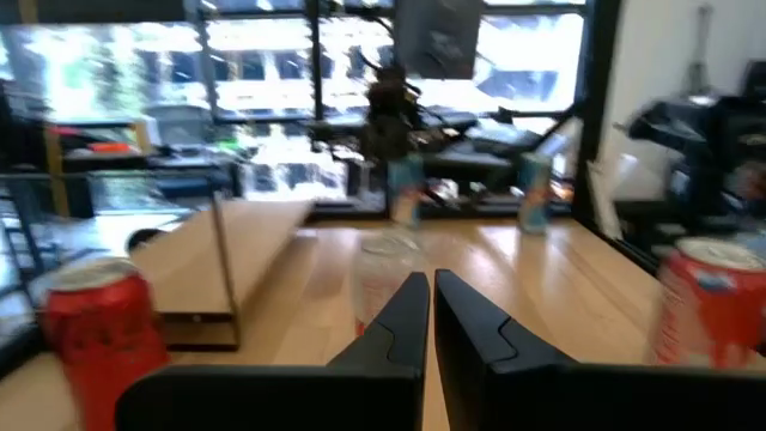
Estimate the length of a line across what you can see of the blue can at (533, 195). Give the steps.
Actual size ~ 13.2 cm
Endpoints: (531, 233), (536, 155)
Size in pixels = sqrt((536 - 531)**2 + (233 - 155)**2) = 78 px
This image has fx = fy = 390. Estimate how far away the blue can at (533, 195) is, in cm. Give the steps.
Distance from the camera = focal length * actual size / size in pixels = 390 * 13.2 / 78 = 66.0 cm
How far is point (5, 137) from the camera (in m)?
1.818
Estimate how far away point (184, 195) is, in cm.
276.9
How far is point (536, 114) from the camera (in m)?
3.426
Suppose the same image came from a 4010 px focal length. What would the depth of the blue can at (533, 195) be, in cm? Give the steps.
Distance from the camera = focal length * actual size / size in pixels = 4010 * 13.2 / 78 = 678.6 cm
